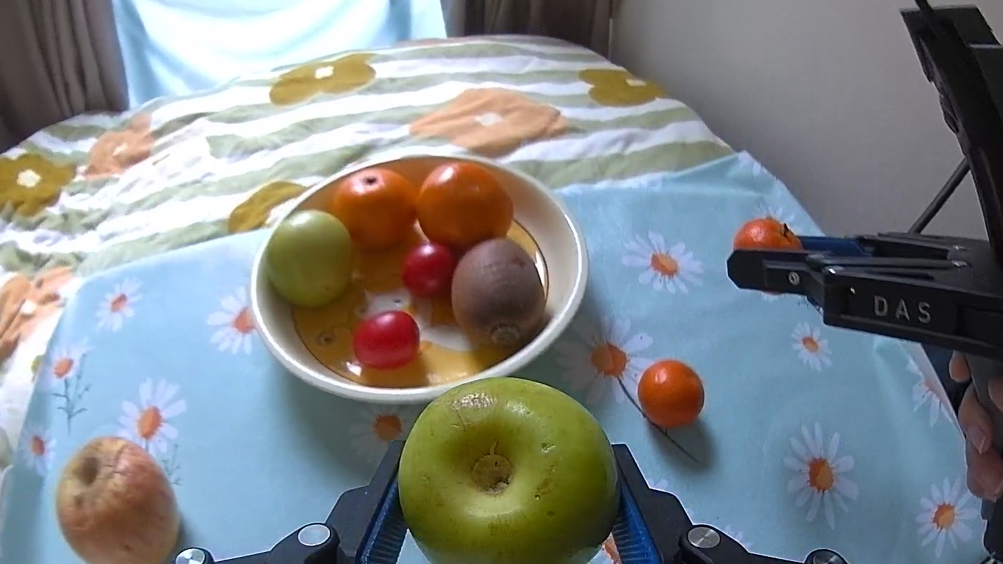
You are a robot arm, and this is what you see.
<question>Cropping slivers off the image's lower edge, which object is lost sooner, the green apple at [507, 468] or the brown kiwi?</question>
<answer>The green apple</answer>
<question>If a gradient fades the image to black at its bottom edge, which of the green apple or the brown kiwi would be dimmed more?</question>
<answer>The green apple</answer>
